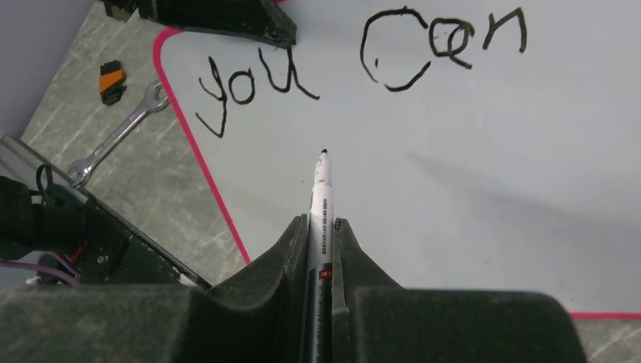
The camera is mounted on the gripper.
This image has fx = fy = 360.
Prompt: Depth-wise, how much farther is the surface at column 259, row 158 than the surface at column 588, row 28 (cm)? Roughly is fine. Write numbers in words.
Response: ten centimetres

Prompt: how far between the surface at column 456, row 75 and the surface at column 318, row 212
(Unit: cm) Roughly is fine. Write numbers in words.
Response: fourteen centimetres

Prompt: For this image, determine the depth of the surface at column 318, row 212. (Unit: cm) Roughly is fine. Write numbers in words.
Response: fourteen centimetres

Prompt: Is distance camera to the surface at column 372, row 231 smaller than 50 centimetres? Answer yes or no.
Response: yes

